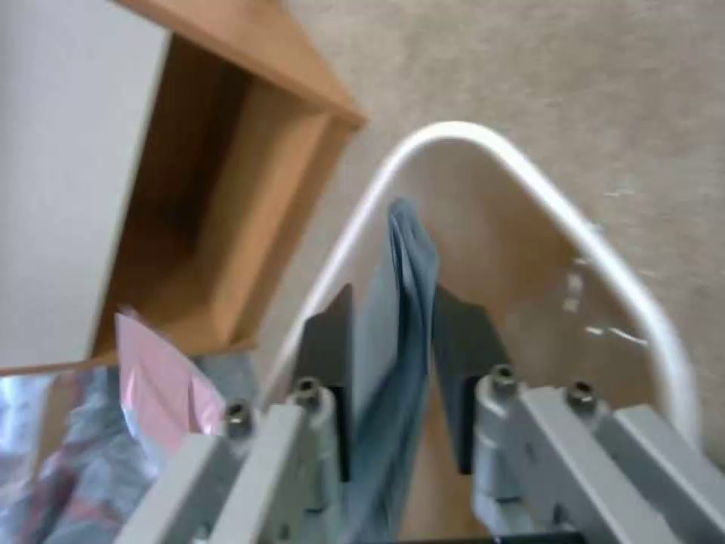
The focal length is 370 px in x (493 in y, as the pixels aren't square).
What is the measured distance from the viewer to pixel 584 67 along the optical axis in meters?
0.37

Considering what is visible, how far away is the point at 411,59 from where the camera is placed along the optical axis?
1.693ft

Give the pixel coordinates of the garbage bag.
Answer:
(400, 302)

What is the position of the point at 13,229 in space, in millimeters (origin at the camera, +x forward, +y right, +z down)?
(377, -364, -34)

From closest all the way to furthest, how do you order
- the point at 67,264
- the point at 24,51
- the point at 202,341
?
the point at 24,51 < the point at 67,264 < the point at 202,341

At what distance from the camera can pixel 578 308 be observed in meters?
0.36

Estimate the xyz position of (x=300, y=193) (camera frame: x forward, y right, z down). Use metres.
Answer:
(0.589, -0.103, -0.096)

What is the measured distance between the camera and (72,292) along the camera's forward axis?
17.97 inches

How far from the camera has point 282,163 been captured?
0.58 metres

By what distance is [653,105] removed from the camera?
13.09 inches

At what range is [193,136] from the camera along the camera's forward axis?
74.9 centimetres

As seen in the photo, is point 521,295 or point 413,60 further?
point 413,60

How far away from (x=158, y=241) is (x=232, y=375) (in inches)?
9.86

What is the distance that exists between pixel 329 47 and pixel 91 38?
37.3 cm

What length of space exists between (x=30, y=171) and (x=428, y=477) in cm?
49.5

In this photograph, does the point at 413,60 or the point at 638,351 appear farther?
the point at 413,60

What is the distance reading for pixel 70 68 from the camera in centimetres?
33.2

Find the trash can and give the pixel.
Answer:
(604, 258)

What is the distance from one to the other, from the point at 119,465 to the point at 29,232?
39.5 cm
